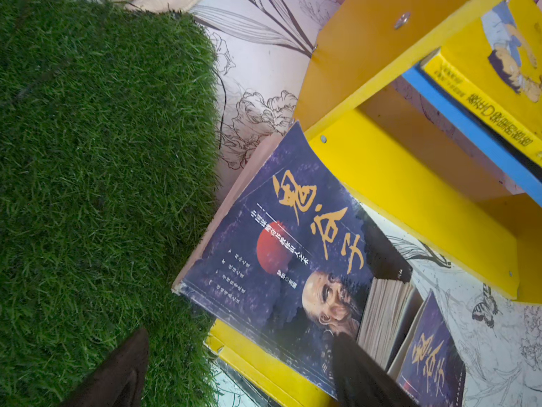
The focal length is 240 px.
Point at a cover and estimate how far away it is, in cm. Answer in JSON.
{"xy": [296, 253], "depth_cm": 20.0}
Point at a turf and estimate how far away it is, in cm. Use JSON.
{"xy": [63, 113], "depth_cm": 17.7}
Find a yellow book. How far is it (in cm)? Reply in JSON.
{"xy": [505, 66], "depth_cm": 16.8}
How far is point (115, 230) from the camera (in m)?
0.17
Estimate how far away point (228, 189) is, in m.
0.24
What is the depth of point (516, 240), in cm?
44.2
